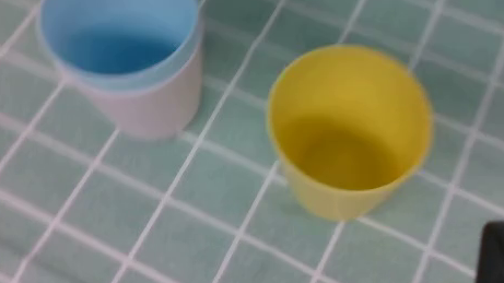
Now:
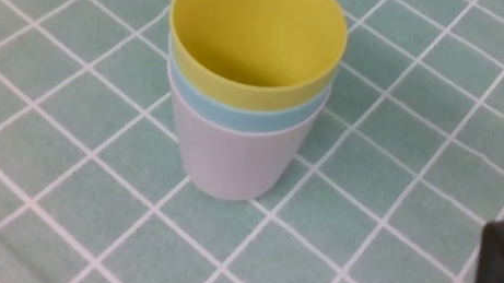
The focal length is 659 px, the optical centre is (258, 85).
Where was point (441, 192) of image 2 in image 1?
hidden
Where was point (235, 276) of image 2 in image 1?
[178, 202]
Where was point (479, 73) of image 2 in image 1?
out of view
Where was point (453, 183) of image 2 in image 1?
hidden
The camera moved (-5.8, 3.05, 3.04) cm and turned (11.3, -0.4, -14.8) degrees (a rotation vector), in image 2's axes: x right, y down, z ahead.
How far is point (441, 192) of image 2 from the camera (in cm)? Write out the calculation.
In image 1: hidden, so can't triangulate
Estimated depth ≈ 38.6 cm
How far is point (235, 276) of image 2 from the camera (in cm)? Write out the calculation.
In image 1: (178, 202)
Lens distortion: small
With the camera's turn undone = (178, 202) rotated by (-11.3, 0.4, 14.8) degrees = (133, 315)
Disparity in x = 133 - 235 = -102 px
Pixels from centre = 133 - 258 = -125 px
Depth = (focal length × move right - pixels from centre × move ahead) / disparity = (659 × (-5.8) - (-125) × 3.04) / (-102) = (-3822.2 - (-380)) / (-102) = -3442.2 / (-102) = 33.7 cm
